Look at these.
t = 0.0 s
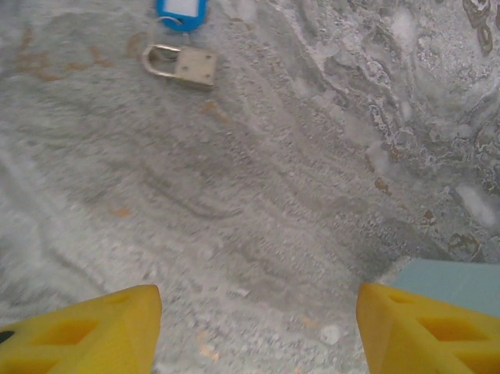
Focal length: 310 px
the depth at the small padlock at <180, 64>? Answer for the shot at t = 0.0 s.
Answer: 138 mm.
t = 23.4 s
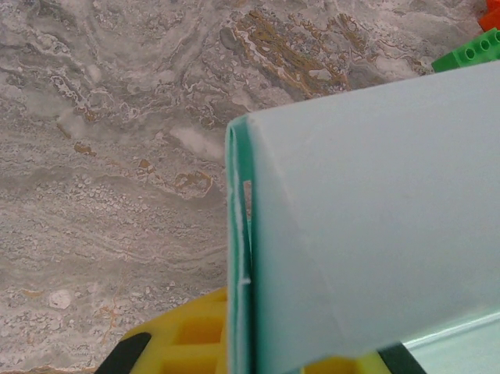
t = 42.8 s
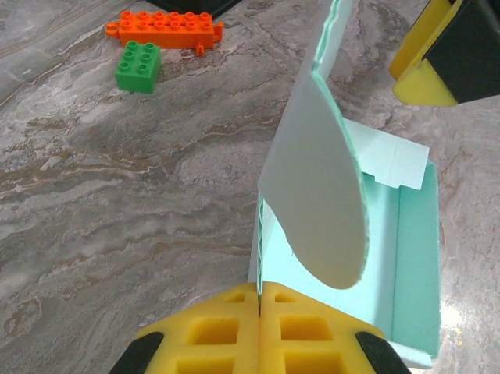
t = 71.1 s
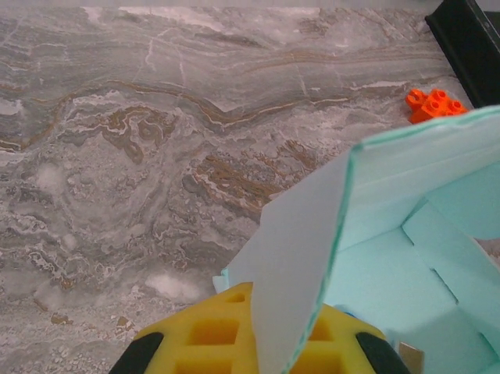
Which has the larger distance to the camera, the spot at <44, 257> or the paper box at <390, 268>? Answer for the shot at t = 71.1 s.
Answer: The paper box at <390, 268>.
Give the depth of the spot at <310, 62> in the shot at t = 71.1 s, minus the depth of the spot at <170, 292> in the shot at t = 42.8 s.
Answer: 90 mm.
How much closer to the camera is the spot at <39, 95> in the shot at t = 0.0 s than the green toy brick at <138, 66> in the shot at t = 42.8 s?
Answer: 146 mm.
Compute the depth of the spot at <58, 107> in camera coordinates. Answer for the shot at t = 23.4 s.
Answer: 170 mm.
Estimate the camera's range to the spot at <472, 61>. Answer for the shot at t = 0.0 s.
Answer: 181 mm.
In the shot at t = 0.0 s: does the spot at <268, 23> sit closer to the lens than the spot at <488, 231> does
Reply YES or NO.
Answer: YES.
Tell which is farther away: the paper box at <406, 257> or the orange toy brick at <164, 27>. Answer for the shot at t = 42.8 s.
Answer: The orange toy brick.
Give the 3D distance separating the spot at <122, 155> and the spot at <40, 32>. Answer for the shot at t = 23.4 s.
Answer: 82 mm.
